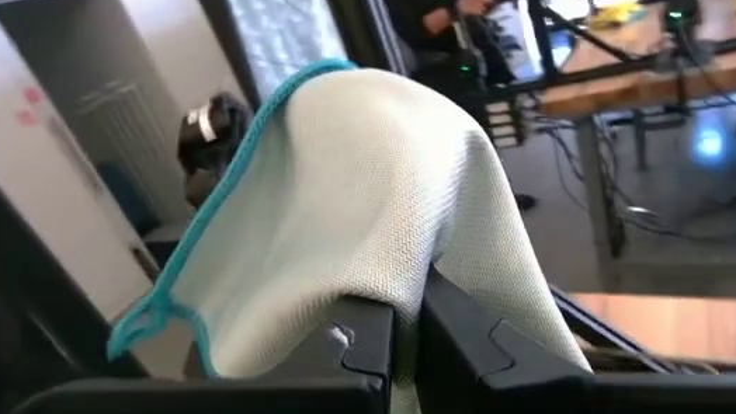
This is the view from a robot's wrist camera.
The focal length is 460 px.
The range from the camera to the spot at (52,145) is 124 inches.
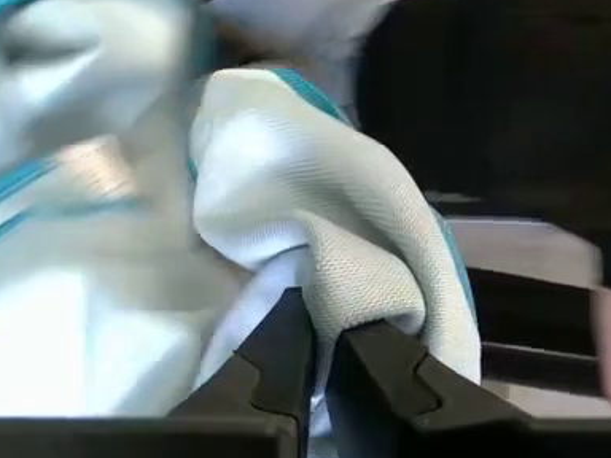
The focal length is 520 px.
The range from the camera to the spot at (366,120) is 30 inches.
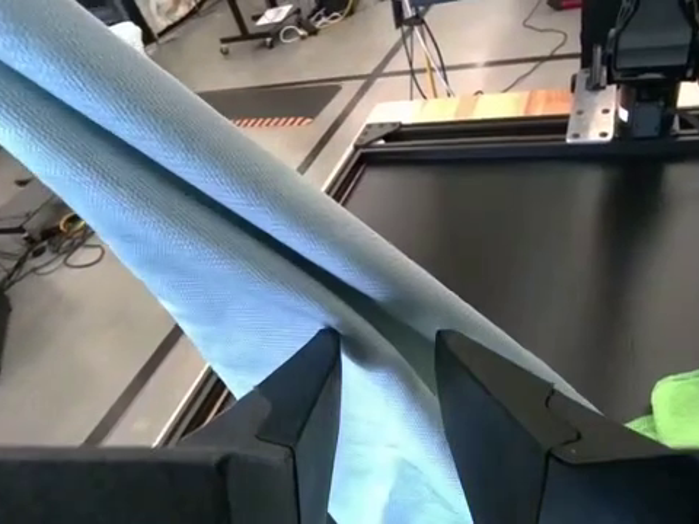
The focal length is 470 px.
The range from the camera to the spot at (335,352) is 4 inches.
